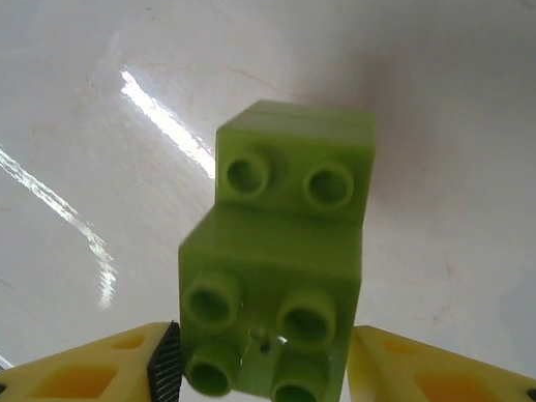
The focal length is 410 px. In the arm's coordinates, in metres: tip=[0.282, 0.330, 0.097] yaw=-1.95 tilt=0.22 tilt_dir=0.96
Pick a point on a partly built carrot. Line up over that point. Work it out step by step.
Partly built carrot: at (280, 259)
Spot straight below the gripper: (263, 341)
Offset right in the image ≈ 0.003 m
Offset up in the image ≈ 0.024 m
Image right, in the arm's axes = (cos(yaw), sin(yaw)) = (cos(-1.95), sin(-1.95)) = (-0.370, -0.929)
Image up, in the arm's axes = (-sin(yaw), cos(yaw)) = (0.929, -0.370)
Move = offset right × image right + offset up × image up = 0.003 × (-0.370, -0.929) + 0.024 × (0.929, -0.370) = (0.021, -0.012) m
New position = tip + move = (0.282, 0.330) + (0.021, -0.012) = (0.303, 0.318) m
Length of the move = √(0.021² + (-0.012)²) = 0.024 m
Already lined up (within 0.02 m)? 0.024 ≥ 0.02, so no
